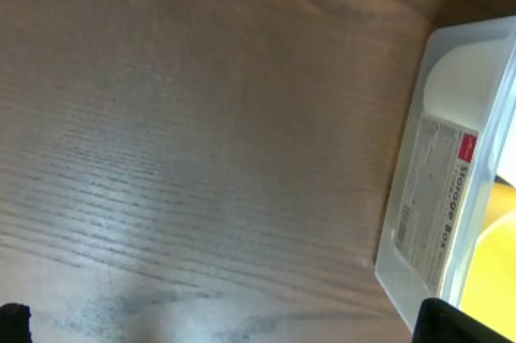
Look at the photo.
### whats the distance gripper tips -> the container at 449,154
(in inches)
Roughly 7.0 inches.

